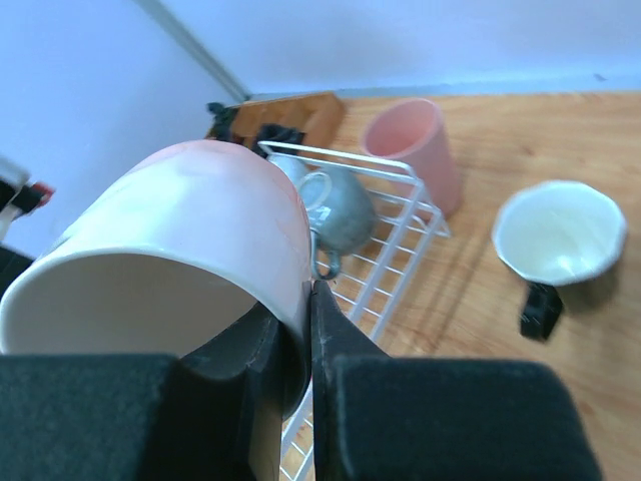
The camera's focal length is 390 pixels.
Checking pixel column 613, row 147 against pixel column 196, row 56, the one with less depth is pixel column 613, row 147.
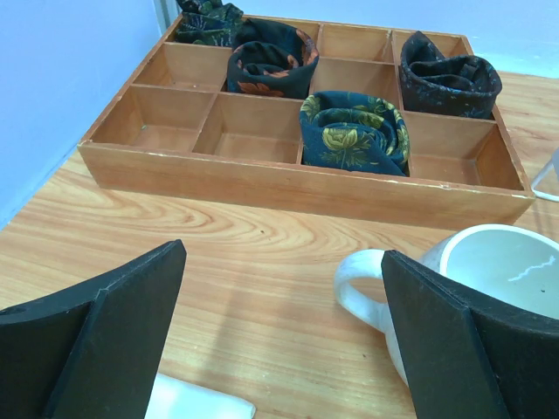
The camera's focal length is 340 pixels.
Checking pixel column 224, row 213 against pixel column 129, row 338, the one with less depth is pixel column 129, row 338.
